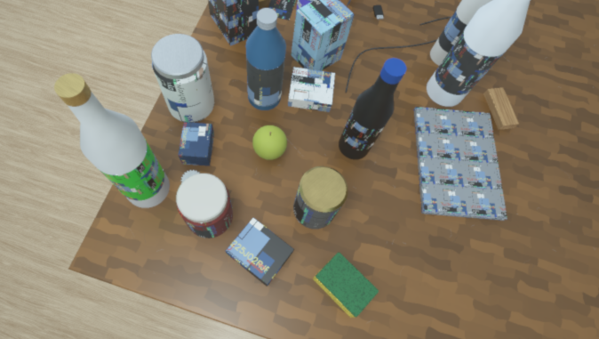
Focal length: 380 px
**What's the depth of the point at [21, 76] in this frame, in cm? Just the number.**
153.7

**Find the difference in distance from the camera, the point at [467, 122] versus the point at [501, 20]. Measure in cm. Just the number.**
16.7

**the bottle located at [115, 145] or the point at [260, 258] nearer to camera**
bottle located at [115, 145]

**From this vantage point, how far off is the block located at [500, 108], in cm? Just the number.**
77.2

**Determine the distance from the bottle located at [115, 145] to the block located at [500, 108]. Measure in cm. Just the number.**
70.6

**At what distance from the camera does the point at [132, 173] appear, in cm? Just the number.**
51.1

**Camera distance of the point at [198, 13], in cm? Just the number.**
176.5

